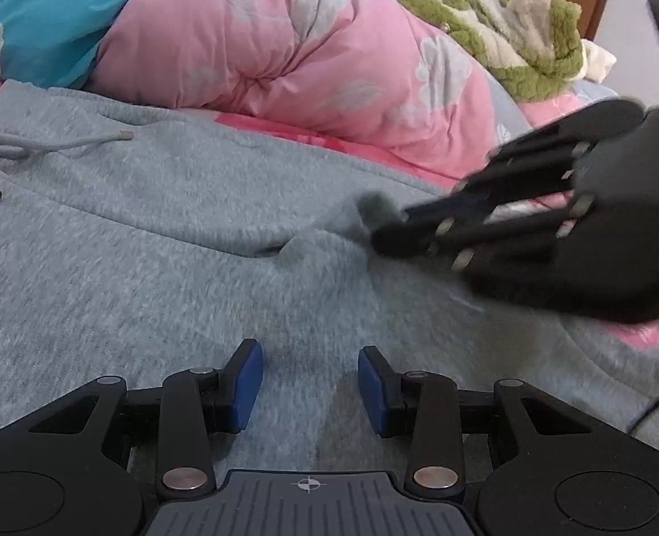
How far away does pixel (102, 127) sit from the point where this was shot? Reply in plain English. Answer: It's about 26.8 centimetres away.
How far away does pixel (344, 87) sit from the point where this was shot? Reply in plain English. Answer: It's about 44.5 centimetres away.
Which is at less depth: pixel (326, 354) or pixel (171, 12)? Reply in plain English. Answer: pixel (326, 354)
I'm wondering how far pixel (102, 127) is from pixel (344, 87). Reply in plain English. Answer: Around 27.4 centimetres.
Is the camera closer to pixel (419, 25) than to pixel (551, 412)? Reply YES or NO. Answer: NO
